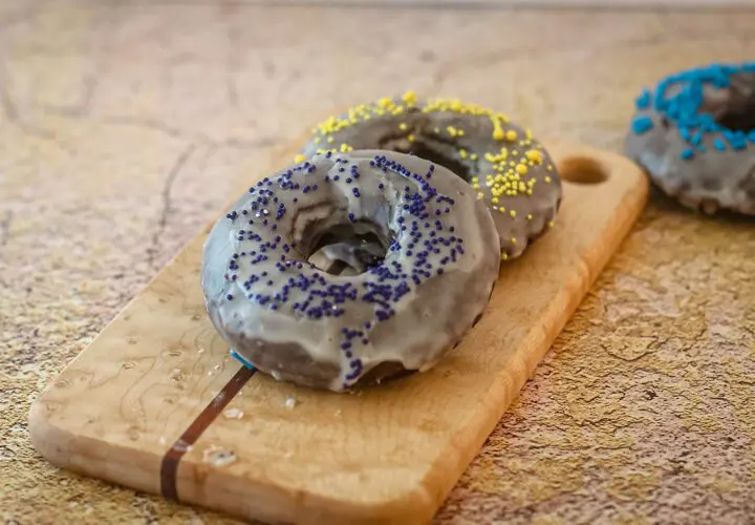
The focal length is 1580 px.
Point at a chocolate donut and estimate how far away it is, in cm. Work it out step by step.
Pixel: (357, 305)
Opposite edges: (206, 298), (497, 237)
Apparent span = √((497 − 206)² + (298 − 237)²) = 297 px
Actual span ≈ 8.5 cm
Distance from the camera = focal length × actual span / apparent span = 1580 × 8.5 / 297 = 45.2 cm
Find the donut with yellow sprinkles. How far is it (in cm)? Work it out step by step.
Pixel: (460, 152)
Opposite edges: (330, 117), (559, 198)
Apparent span = √((559 − 330)² + (198 − 117)²) = 243 px
Actual span ≈ 7.9 cm
Distance from the camera = focal length × actual span / apparent span = 1580 × 7.9 / 243 = 51.4 cm
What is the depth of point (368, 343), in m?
0.438
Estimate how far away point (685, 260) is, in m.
0.526
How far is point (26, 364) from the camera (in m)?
0.487
